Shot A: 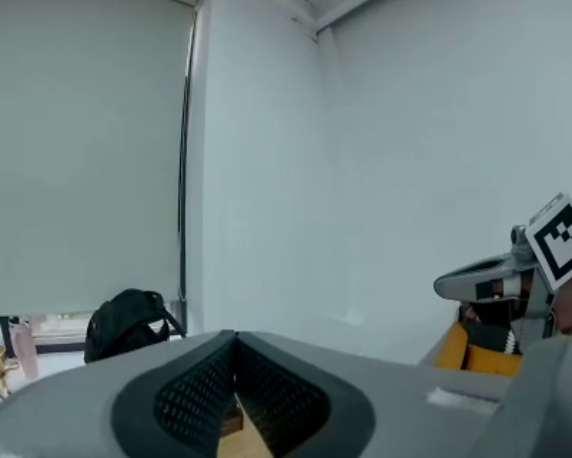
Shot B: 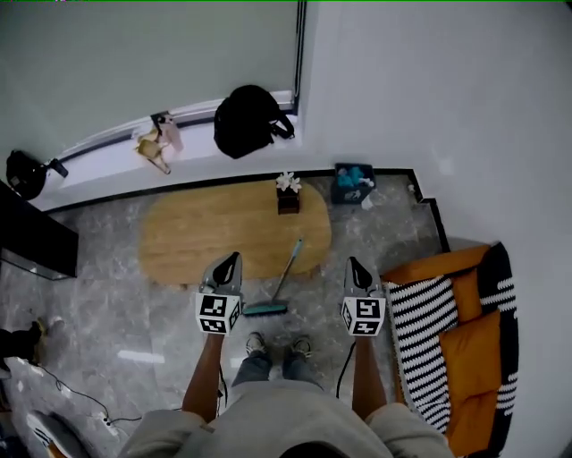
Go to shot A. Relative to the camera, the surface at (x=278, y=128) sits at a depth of 118.0 cm.
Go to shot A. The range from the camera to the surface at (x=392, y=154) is 131.5 cm.
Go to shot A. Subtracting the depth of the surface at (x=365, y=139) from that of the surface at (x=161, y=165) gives -48.3 cm.
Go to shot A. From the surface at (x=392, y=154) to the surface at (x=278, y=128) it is 72.9 cm.
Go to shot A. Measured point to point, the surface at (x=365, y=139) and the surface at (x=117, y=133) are 149.1 cm apart.
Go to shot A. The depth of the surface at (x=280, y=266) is 118.2 cm.
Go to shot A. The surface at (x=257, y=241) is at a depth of 107.3 cm.
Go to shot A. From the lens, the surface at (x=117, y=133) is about 77.2 cm away.
